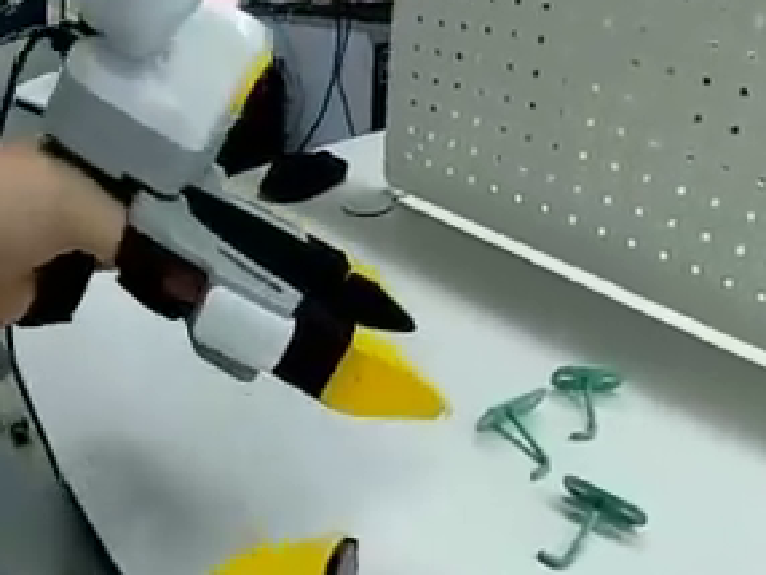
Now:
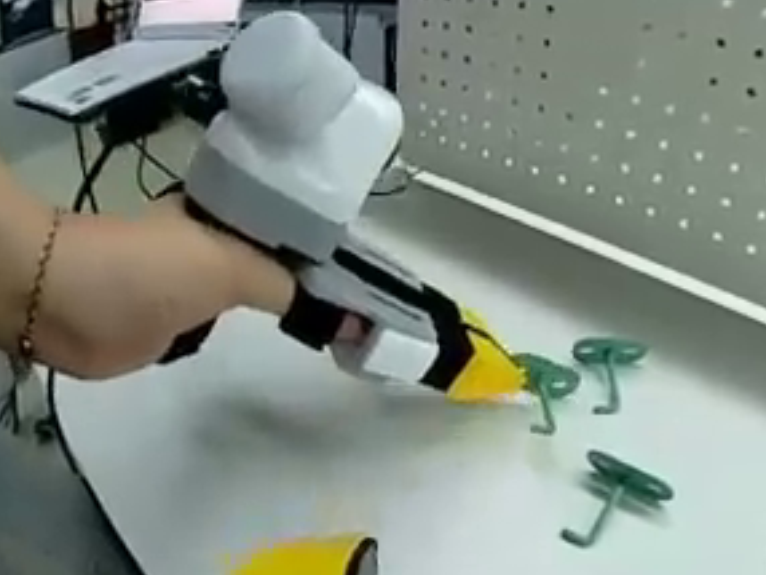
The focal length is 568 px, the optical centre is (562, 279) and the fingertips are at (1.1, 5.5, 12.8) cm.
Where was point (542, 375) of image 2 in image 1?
[520, 403]
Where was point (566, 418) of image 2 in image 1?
[547, 445]
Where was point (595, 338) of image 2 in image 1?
[574, 366]
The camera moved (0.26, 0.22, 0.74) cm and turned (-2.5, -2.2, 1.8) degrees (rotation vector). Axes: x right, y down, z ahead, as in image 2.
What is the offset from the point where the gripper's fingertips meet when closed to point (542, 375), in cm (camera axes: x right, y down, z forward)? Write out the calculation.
Same point in image 1: (520, 403)
Lens distortion: small
With the camera's turn undone = (520, 403) rotated by (2.5, 2.2, -1.8) degrees = (546, 378)
Shift in x = 546 - 542 = 4 px, too small to triangulate
Depth ≈ 29.8 cm
Right of the camera = (x - centre x) · depth / focal length = (542 - 562) · 29.8 / 568 = -1.0 cm
Down from the camera = (y - centre y) · depth / focal length = (375 - 279) · 29.8 / 568 = 5.0 cm
Offset = (right, down, depth) - fingertips = (-1.0, 5.0, 29.8) - (1.1, 5.5, 12.8) = (-2.1, -0.5, 17.0) cm
Between the fingers? no
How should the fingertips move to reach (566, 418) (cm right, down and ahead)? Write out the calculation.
Same point in image 1: (547, 445)
Lens distortion: small
With the camera's turn undone = (547, 445) rotated by (2.5, 2.2, -1.8) degrees = (574, 418)
Shift in x = 574 - 566 = 8 px, too small to triangulate
Depth ≈ 29.6 cm
Right of the camera ≈ 0.2 cm
Down from the camera ≈ 7.4 cm
Offset = (right, down, depth) - fingertips = (0.2, 7.4, 29.6) - (1.1, 5.5, 12.8) = (-0.9, 1.9, 16.8) cm
Between the fingers? no
